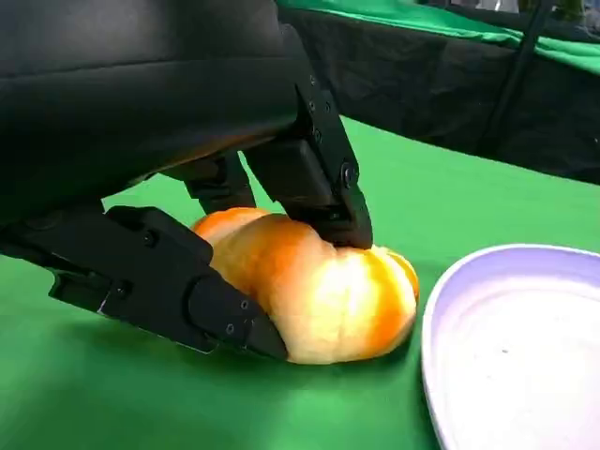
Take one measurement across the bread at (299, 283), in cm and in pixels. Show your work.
Real size ~ 3.8 cm
Endpoints: (282, 338), (316, 232)
Size in pixels = sqrt((316 - 282)**2 + (338 - 232)**2) = 111 px
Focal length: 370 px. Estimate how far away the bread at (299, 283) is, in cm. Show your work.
Distance = focal length * real size / size in pixels = 370 * 3.8 / 111 = 12.7 cm
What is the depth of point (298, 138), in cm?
10.8
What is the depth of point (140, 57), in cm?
5.9
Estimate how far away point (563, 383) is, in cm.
15.3
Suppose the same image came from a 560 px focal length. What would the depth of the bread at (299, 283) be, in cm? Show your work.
Distance = focal length * real size / size in pixels = 560 * 3.8 / 111 = 19.2 cm
